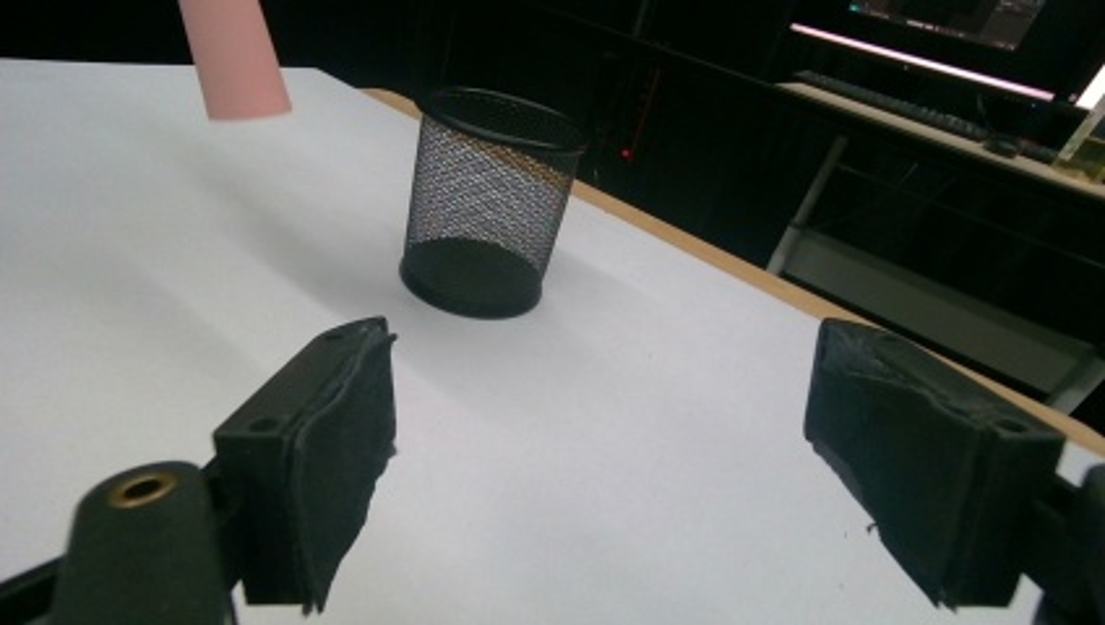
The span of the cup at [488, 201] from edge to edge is 7.9 centimeters.
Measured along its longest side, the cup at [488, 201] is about 12.7 centimeters.
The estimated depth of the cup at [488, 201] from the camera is 27.2 centimeters.
